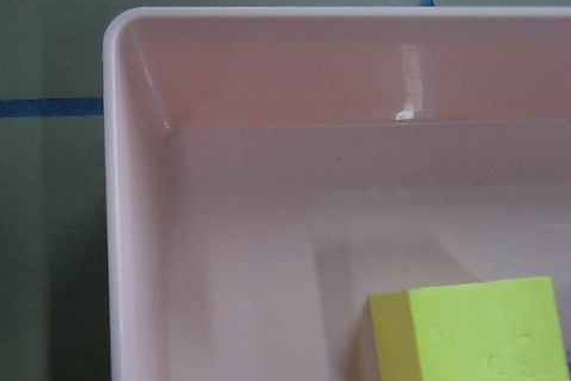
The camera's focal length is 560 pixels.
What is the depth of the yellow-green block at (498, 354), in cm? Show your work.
Physical span ≈ 8.2 cm
Edges: (380, 369), (563, 347)
Span in pixels = √((563 − 380)² + (369 − 347)²) = 184 px
Depth = focal length × physical span / span in pixels = 560 × 8.2 / 184 = 25.0 cm
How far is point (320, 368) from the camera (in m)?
0.285
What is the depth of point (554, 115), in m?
0.314
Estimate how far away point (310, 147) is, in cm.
30.5
